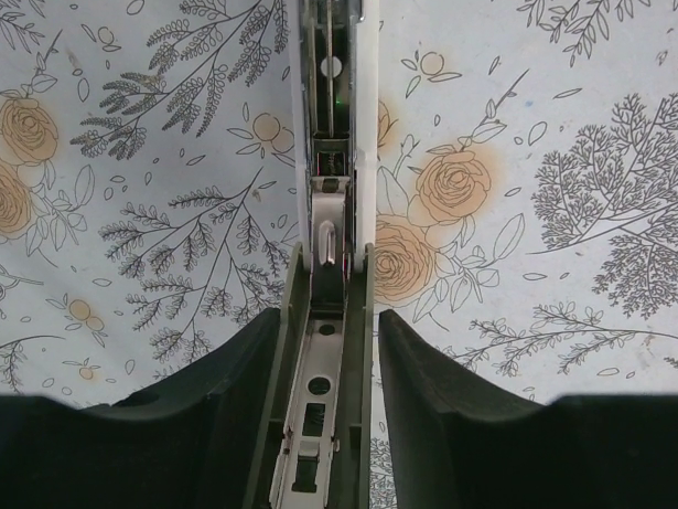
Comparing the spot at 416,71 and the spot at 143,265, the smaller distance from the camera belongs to the spot at 416,71.
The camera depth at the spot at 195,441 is 2.4 inches.
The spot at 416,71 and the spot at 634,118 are 3.0 inches apart.
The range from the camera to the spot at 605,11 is 5.3 inches.
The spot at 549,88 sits 5.7 inches from the camera.
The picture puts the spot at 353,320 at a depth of 5.1 inches.
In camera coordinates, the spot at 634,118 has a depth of 5.7 inches.
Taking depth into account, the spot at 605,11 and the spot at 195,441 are 6.4 inches apart.
